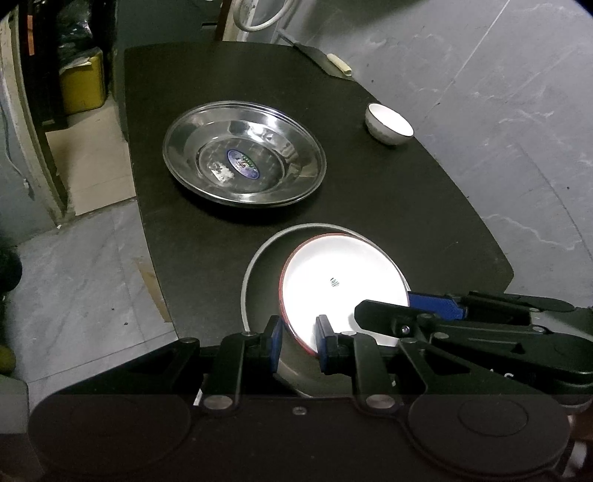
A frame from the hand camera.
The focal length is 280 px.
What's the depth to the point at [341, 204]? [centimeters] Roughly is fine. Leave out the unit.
30

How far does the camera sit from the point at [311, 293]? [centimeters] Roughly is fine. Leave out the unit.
17

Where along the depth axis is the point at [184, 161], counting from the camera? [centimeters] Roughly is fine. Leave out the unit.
23

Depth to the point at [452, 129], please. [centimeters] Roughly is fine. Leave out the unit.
40

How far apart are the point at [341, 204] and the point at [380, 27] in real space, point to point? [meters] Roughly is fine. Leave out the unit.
0.46

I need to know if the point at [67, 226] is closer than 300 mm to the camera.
Nope

